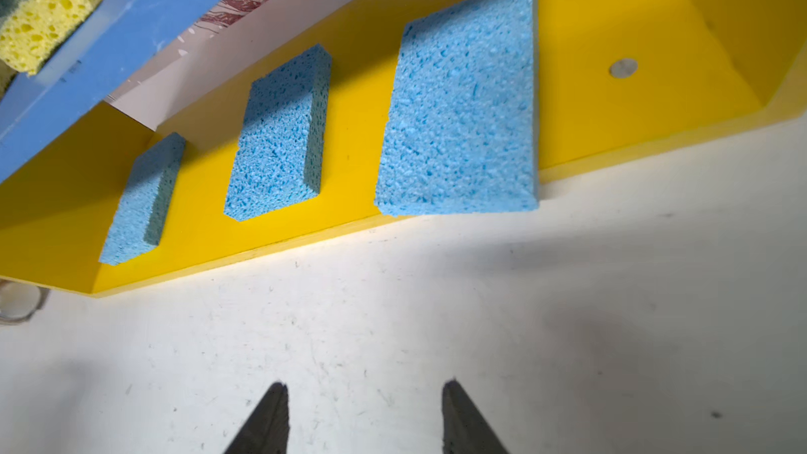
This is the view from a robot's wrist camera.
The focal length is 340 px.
Query: is the light blue sponge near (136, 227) on the right or left of the robot hand in this shot?
Result: left
Query: Will moving the gripper forward by 0.3 metres undershoot the light blue sponge at the fingertips?
Result: no
